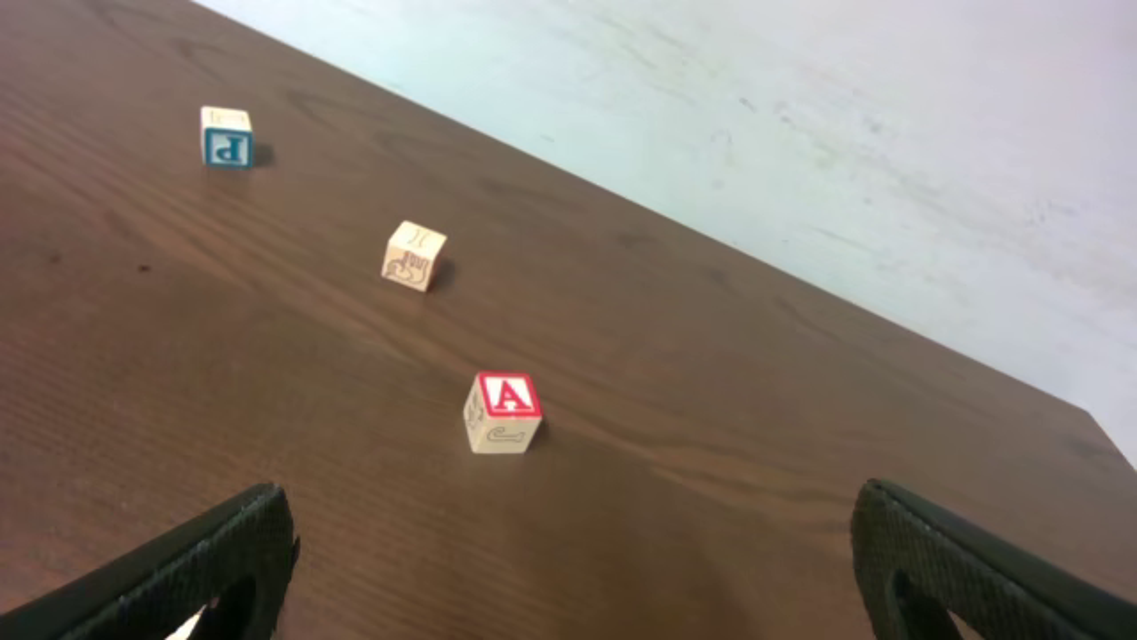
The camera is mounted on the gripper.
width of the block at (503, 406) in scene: 41 mm
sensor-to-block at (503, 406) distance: 288 mm
